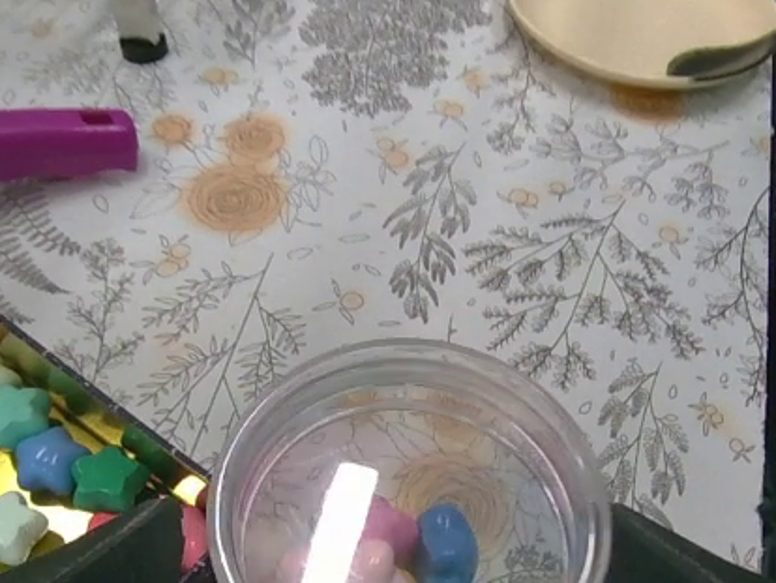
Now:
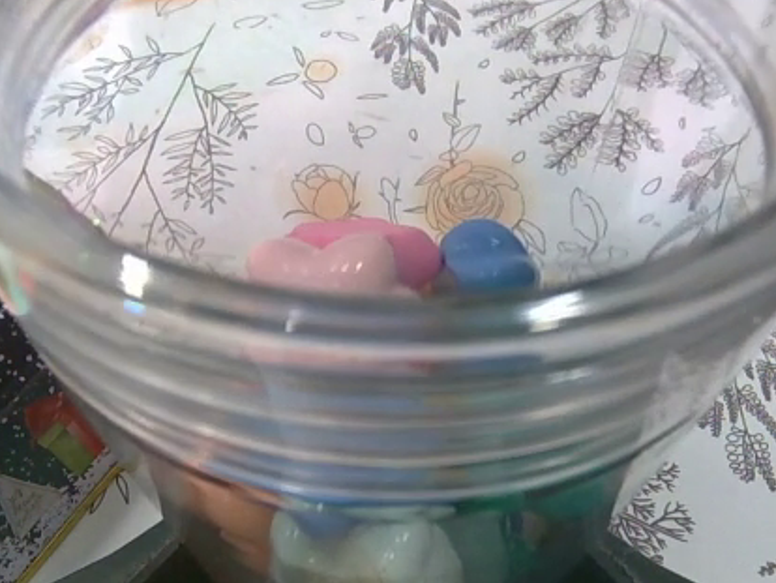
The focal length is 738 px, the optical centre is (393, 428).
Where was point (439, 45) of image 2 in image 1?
[438, 287]
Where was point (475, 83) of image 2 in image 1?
[462, 319]
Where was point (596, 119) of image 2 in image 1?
[548, 350]
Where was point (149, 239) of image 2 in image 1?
hidden
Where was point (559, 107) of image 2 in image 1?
[522, 340]
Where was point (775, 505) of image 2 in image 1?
out of view
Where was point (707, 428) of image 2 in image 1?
out of view
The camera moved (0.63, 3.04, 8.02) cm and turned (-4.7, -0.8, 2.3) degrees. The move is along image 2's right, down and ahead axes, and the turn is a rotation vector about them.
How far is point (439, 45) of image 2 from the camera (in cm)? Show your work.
In image 1: (438, 287)
Lens distortion: small
Corrected for the turn = (438, 287) rotated by (4.7, 0.8, -2.3) degrees = (442, 221)
Parallax in y = 221 - 45 = 176 px
Pixels from centre = 221 - 428 = -207 px
Depth = (focal length * move down - pixels from centre * move ahead) / parallax = (738 * 3.04 - (-207) * 8.02) / 176 = (2243.52 - (-1660.14)) / 176 = 3903.66 / 176 = 22.2 cm
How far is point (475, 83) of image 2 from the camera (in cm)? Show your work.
In image 1: (462, 319)
Lens distortion: small
Corrected for the turn = (462, 319) rotated by (4.7, 0.8, -2.3) degrees = (468, 253)
Parallax in y = 253 - 83 = 170 px
Pixels from centre = 253 - 428 = -175 px
Depth = (focal length * move down - pixels from centre * move ahead) / parallax = (738 * 3.04 - (-175) * 8.02) / 170 = (2243.52 - (-1403.5)) / 170 = 3647.02 / 170 = 21.5 cm
